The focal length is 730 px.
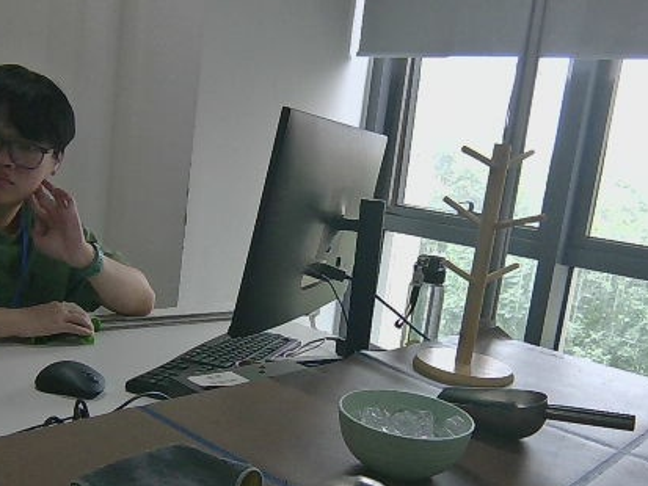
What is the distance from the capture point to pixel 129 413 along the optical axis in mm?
770

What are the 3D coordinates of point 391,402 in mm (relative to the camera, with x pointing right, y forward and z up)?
(73, 778, -172)

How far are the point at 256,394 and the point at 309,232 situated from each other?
1.065 feet

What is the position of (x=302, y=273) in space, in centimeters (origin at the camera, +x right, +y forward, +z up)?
(-3.5, 114.9, -4.8)

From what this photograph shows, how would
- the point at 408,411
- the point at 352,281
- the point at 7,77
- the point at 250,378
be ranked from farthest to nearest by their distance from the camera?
the point at 7,77, the point at 352,281, the point at 250,378, the point at 408,411

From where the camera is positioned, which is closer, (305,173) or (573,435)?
(573,435)

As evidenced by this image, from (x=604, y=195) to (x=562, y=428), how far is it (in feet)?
6.25

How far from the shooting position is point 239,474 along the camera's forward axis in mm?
607

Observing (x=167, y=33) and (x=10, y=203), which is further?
(x=167, y=33)

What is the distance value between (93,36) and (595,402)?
6.606 feet

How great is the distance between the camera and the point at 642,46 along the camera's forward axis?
7.581ft

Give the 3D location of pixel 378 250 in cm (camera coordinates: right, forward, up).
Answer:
(9.0, 119.9, -1.2)

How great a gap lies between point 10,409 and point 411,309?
70.9 cm

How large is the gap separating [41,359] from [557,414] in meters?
0.83

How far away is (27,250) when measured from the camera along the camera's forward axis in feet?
4.62

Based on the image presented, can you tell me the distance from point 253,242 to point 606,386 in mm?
590

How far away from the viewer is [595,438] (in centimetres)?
88.2

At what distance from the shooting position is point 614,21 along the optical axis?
2.36 meters

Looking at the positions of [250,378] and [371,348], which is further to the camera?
[371,348]

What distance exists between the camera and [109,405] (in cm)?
104.7

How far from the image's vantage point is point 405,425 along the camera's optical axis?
0.74 m

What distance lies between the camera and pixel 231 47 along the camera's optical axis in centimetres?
239.7

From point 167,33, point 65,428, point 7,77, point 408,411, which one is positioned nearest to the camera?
point 65,428
